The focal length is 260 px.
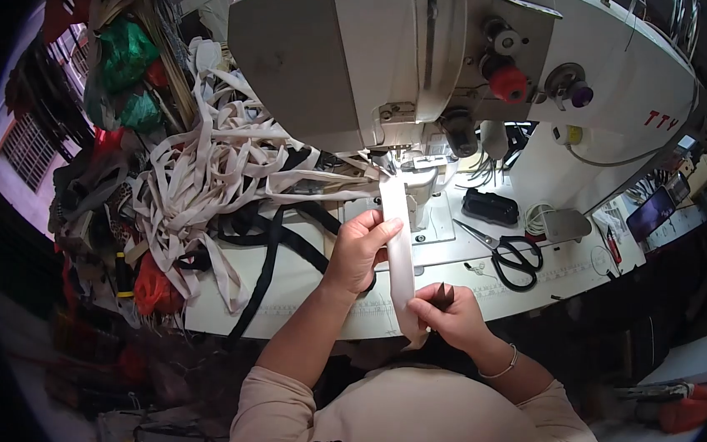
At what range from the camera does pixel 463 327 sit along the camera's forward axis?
0.843 feet

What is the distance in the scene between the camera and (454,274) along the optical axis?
416 mm

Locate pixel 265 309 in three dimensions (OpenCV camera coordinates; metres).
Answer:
(-0.166, 0.164, 0.442)

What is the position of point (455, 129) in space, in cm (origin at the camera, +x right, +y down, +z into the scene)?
(7.0, -6.3, 16.0)

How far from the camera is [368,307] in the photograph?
1.365ft

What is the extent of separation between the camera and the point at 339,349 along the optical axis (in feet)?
1.72

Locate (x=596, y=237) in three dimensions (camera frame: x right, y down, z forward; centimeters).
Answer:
(53.9, 4.2, 38.0)

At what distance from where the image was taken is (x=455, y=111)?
0.16m

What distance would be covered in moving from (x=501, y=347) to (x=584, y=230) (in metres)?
0.26

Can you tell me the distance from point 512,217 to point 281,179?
1.540 feet

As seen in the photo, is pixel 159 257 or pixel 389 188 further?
pixel 159 257

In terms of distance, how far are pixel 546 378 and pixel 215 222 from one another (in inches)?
28.04

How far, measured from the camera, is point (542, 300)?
360 mm

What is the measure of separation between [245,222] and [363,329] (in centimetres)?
33.5

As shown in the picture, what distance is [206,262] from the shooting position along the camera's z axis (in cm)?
49.6

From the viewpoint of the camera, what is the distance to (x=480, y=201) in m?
0.45

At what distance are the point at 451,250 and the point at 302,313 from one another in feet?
0.91

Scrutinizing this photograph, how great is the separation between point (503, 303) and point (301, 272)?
1.223ft

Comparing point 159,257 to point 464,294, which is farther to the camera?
point 159,257

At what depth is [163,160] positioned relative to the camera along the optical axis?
549 millimetres
